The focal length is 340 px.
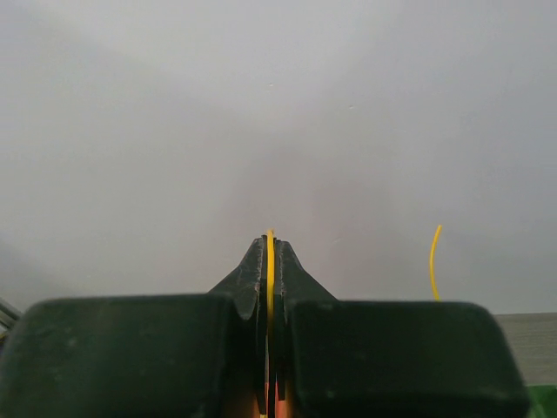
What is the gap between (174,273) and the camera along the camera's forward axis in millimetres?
551

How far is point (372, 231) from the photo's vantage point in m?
0.449

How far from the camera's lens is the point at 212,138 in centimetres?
37.3

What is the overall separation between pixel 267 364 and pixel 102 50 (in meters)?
0.348

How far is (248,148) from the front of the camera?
37.8 centimetres

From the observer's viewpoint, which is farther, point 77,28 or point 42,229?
point 42,229

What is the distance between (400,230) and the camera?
1.453 ft

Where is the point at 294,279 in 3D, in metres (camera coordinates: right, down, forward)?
(0.004, 0.020, 0.097)

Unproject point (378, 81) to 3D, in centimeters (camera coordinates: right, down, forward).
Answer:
(9.1, -11.8, 31.6)

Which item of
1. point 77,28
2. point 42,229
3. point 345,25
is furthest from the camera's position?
point 42,229

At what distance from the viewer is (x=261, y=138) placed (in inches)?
14.52

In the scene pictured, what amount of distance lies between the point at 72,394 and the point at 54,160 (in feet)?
1.542

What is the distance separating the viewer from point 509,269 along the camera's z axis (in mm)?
476

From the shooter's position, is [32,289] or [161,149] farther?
[32,289]

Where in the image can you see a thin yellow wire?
(270, 258)

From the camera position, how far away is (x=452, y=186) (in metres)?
0.389

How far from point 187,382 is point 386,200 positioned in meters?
0.407

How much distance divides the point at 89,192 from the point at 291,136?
28.3 centimetres
